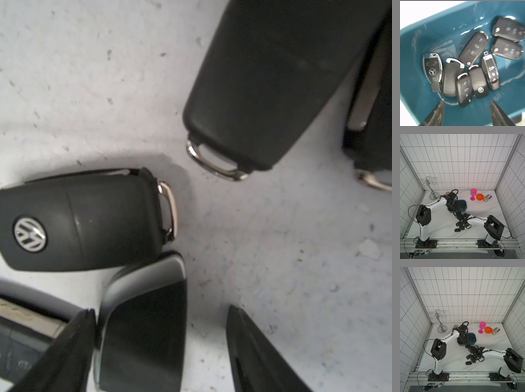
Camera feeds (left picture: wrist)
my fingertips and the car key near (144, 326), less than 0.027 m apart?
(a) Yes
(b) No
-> a
